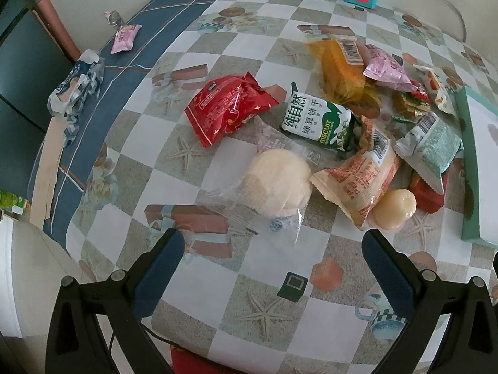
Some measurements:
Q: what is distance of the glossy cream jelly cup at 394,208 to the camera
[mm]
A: 155
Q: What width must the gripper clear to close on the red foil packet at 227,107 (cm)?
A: 8.1
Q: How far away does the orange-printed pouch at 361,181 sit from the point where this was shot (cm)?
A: 15.5
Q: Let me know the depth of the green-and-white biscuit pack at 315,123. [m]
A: 0.191
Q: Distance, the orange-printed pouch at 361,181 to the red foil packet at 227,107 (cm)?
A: 13.8
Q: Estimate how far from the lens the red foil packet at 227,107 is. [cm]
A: 19.5
